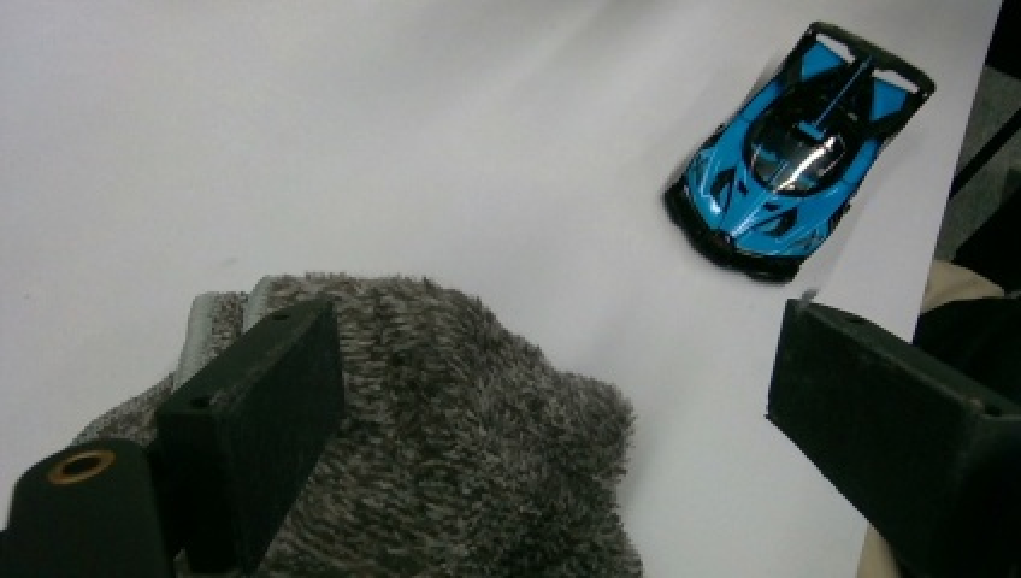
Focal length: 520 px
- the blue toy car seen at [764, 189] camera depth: 22.6 cm
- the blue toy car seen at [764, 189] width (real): 6.3 cm
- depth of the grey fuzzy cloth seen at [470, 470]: 12.2 cm
